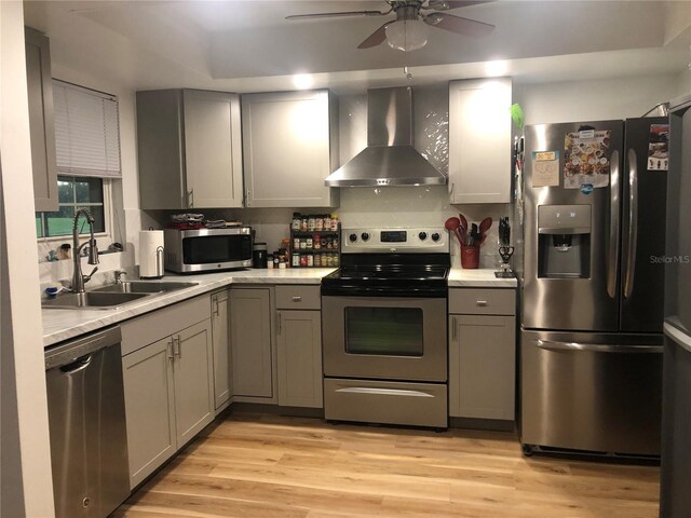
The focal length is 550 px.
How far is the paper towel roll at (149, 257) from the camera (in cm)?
351.0
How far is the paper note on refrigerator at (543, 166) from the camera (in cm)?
292.4
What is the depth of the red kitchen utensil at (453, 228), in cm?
385.2
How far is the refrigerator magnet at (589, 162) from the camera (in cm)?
287.1
